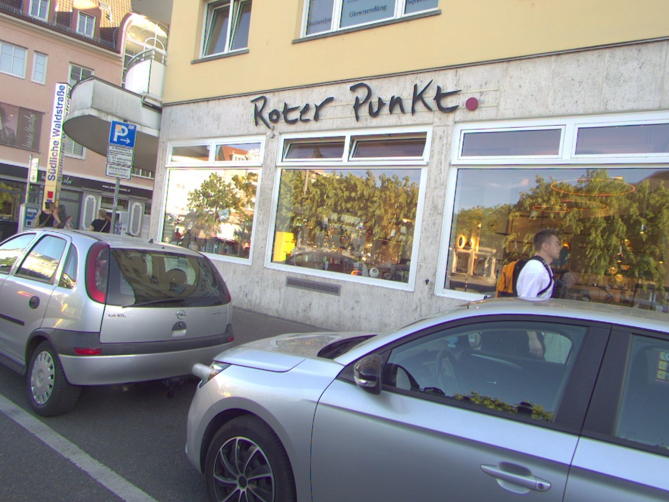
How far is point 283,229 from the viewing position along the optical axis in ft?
28.4

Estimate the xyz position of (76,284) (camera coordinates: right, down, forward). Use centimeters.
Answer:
(-230, 29, 386)

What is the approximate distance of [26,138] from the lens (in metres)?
23.5

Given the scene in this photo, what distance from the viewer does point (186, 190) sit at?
1096cm

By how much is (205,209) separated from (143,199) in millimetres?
17415

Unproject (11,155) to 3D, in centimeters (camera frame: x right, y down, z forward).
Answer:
(-1698, -481, 2316)

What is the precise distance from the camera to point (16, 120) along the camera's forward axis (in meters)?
23.2

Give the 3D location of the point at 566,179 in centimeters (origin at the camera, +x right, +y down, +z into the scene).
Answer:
(365, -108, 629)

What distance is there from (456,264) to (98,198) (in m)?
25.0

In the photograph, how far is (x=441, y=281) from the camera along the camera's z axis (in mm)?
6311

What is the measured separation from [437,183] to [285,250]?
3.69 meters

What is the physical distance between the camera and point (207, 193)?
37.7 feet

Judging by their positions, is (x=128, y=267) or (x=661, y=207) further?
(x=661, y=207)

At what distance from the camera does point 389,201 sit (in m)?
12.3

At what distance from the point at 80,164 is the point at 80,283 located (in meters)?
25.4

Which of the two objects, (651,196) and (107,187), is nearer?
(651,196)

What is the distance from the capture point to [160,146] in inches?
415

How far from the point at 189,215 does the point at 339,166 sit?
5.35 m

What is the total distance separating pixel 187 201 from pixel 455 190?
742 centimetres

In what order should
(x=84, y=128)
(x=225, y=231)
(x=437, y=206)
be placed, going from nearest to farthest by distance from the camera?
(x=437, y=206)
(x=225, y=231)
(x=84, y=128)

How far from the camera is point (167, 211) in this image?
1046 cm

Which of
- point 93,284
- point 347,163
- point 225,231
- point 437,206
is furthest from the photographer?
point 225,231

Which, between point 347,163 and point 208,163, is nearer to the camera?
point 347,163
